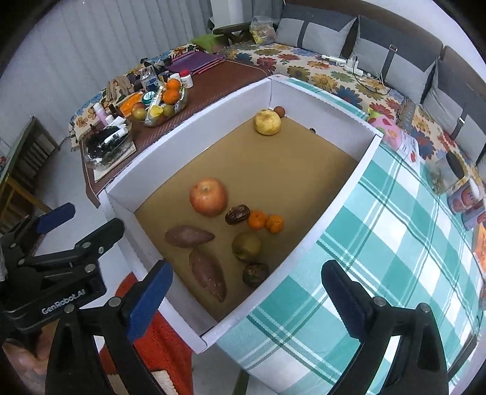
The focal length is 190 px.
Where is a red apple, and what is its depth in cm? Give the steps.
Pixel: (208, 197)
Edges: (200, 180), (218, 215)
Span in the image = √((218 - 200)² + (215 - 180)²) = 39 px
Real span ≈ 6.7 cm
Distance from the camera = focal length × real span / span in the image = 190 × 6.7 / 39 = 32.6 cm
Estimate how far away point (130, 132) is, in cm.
54.0
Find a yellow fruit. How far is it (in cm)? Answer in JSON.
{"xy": [267, 121], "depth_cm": 38.4}
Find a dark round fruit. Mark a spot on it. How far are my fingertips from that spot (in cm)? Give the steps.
Where the fingertips would meet: at (247, 260), depth ≈ 12.9 cm
Dark round fruit: at (255, 274), depth ≈ 27.4 cm
Ahead = object depth - fingertip depth = 27.4 - 12.9 = 14.5 cm
Right of the fingertips ≈ 1.4 cm
Down from the fingertips ≈ 6.3 cm
Straight-line distance = √(ahead² + right² + down²) = √(14.5² + 1.4² + 6.3²) = 15.9 cm
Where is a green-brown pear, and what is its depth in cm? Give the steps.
Pixel: (246, 245)
Edges: (246, 231), (246, 262)
Span in the image = 262 - 231 = 31 px
Real span ≈ 4.8 cm
Distance from the camera = focal length × real span / span in the image = 190 × 4.8 / 31 = 29.4 cm
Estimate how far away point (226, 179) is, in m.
0.380
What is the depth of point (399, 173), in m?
0.366
